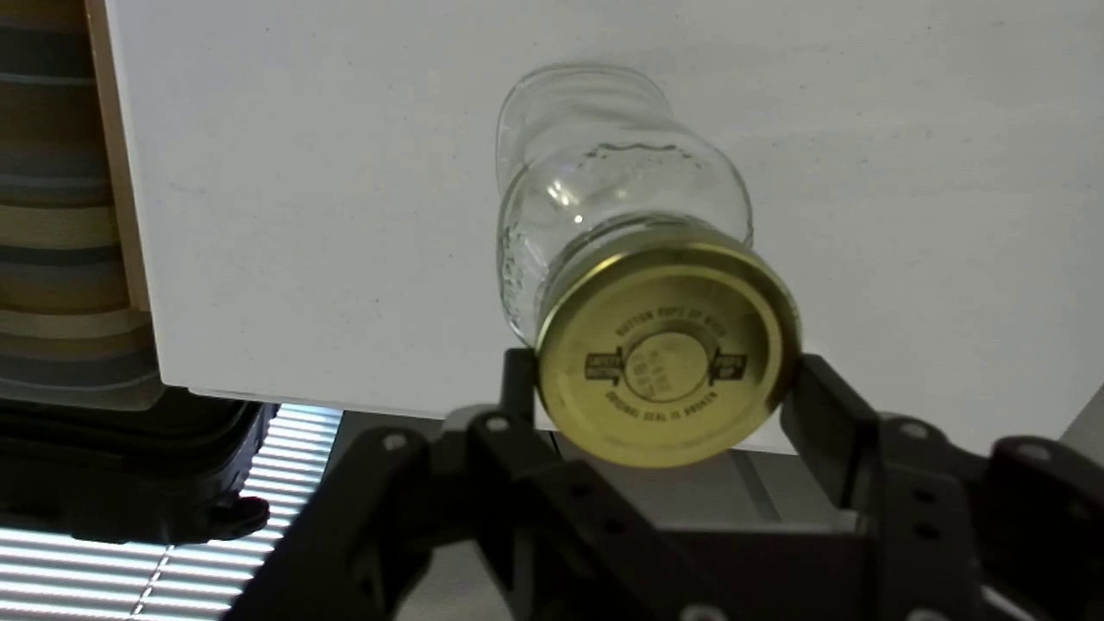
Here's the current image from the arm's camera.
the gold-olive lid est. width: 6.6cm
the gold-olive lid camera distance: 15.8cm
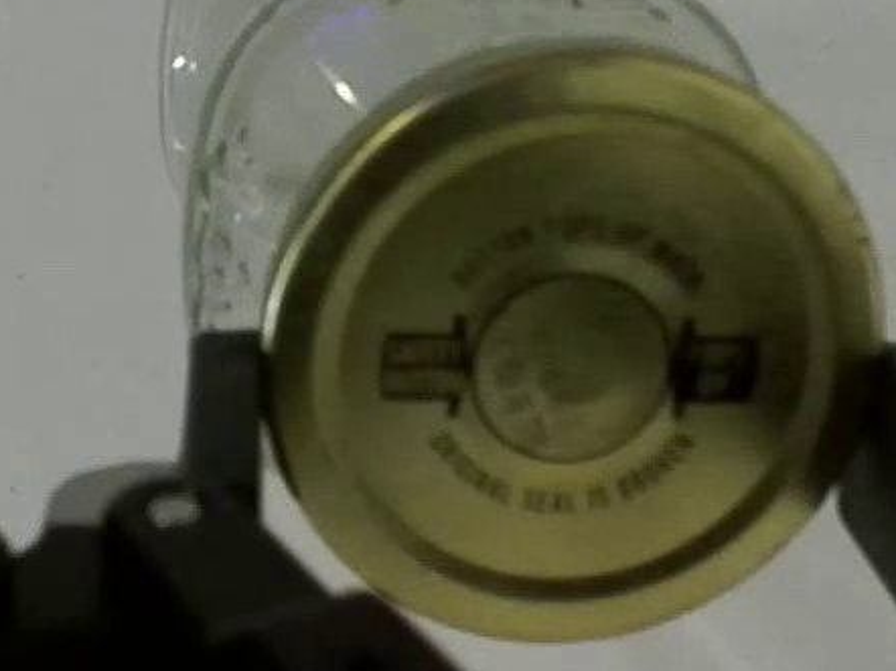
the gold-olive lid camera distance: 15.5cm
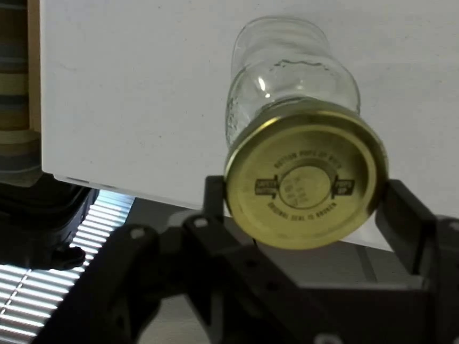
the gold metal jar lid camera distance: 15.8cm
